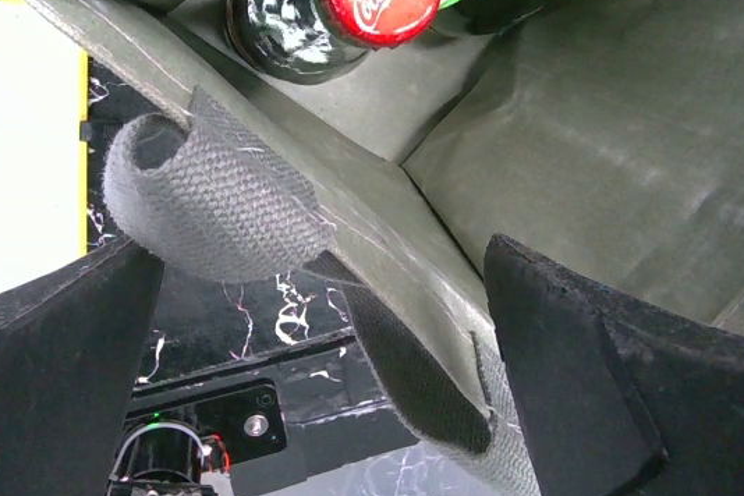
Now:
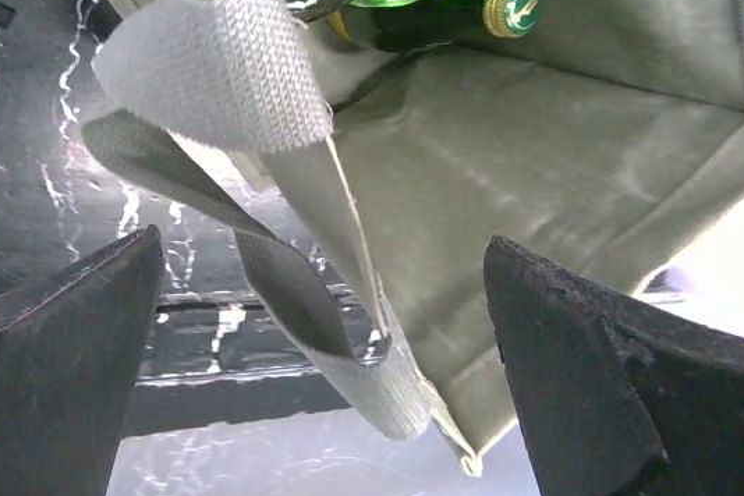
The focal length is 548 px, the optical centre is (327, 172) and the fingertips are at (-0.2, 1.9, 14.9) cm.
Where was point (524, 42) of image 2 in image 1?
out of view
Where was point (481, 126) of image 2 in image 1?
[607, 89]
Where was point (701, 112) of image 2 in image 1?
out of view
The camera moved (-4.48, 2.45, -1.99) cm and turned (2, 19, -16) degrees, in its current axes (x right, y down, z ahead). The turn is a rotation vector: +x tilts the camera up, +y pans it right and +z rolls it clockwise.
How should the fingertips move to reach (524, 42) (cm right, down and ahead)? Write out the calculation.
Match in image 1: out of view, so can't triangulate
Estimated depth ≈ 35.5 cm
Right of the camera ≈ 12.9 cm
Down from the camera ≈ -8.5 cm
From the fingertips = (right, down, depth) − fingertips = (12.9, -8.5, 35.5) − (-0.2, 1.9, 14.9) = (13.1, -10.4, 20.6) cm
Would closing now pinch that exact spot? no
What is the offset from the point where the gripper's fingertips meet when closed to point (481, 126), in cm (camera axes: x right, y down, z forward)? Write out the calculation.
Match in image 1: (607, 89)
Lens distortion: small
Without the rotation = (607, 89) rotated by (-2, -19, 16) degrees = (414, 164)
Shift in x = 414 − 481 = -67 px
Pixels from centre = 414 − 327 = 87 px
Depth = (focal length × move right − pixels from centre × move ahead) ÷ shift = (548 × (-4.48) − 87 × (-1.99)) ÷ (-67) = (-2455.04 − (-173.13)) ÷ (-67) = -2281.91 ÷ (-67) = 34.1 cm
Right of the camera = (x − centre x) × depth ÷ focal length = (481 − 327) × 34.1 ÷ 548 = 9.6 cm
Down from the camera = (y − centre y) × depth ÷ focal length = (126 − 172) × 34.1 ÷ 548 = -2.9 cm
From the fingertips = (right, down, depth) − fingertips = (9.6, -2.9, 34.1) − (-0.2, 1.9, 14.9) = (9.8, -4.8, 19.2) cm
Would closing now pinch that exact spot? no
